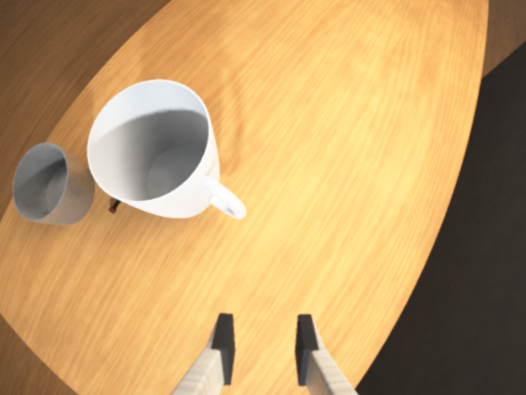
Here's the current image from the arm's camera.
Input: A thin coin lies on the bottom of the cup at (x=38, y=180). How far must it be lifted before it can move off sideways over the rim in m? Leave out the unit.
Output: 0.06
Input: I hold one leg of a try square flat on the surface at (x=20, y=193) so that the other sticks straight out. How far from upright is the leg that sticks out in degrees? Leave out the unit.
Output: 89
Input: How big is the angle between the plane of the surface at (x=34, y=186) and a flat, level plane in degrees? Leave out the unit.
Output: 87
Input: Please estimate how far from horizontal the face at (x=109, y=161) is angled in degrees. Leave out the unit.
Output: 89
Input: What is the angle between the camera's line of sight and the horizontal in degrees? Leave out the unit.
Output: 78
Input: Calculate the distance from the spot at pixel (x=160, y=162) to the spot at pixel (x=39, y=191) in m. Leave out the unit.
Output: 0.18
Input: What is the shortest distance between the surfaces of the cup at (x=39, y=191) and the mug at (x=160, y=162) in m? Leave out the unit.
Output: 0.06
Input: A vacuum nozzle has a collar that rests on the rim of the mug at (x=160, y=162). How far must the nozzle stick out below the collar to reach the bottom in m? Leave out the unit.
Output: 0.13
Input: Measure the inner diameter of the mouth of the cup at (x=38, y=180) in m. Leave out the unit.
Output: 0.09
